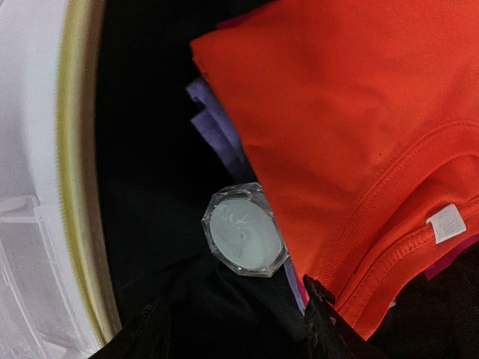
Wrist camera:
Distance from the fingertips to the small label @ (447, 224): 14.0 cm.
